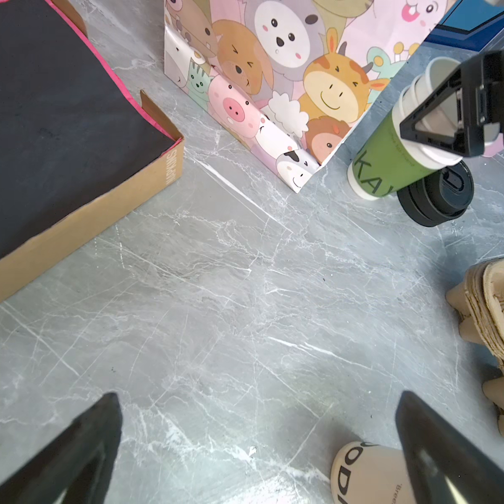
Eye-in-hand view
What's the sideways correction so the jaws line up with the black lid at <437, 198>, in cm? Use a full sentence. To be in line with the black lid at <437, 198>, the fingertips should slide 22.9 cm to the right.
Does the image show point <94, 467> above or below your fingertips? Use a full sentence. Point <94, 467> appears below the fingertips in the image.
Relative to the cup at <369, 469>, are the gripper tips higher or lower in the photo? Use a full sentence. The gripper tips are higher in the photo.
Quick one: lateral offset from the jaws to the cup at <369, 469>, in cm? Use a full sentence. The sideways correction needed to align the end effector with the cup at <369, 469> is 8.7 cm to the right.
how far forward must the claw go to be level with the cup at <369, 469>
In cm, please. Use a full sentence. In the gripper's forward direction, the gap from the tips to the cup at <369, 469> measures 6.4 cm.
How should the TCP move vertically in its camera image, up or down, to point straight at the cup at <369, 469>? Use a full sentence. In image space, the end effector points at the cup at <369, 469> after moving down.
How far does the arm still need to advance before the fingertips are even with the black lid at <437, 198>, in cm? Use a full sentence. In the gripper's forward direction, the gap from the tips to the black lid at <437, 198> measures 29.3 cm.
